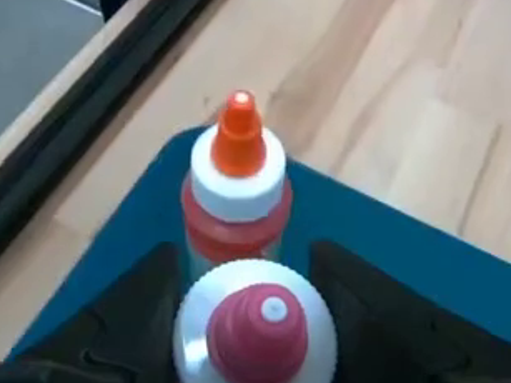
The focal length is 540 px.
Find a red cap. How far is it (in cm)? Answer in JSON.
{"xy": [255, 332], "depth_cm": 7.7}
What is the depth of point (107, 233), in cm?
17.5
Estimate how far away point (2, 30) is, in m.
1.44
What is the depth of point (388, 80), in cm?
29.5
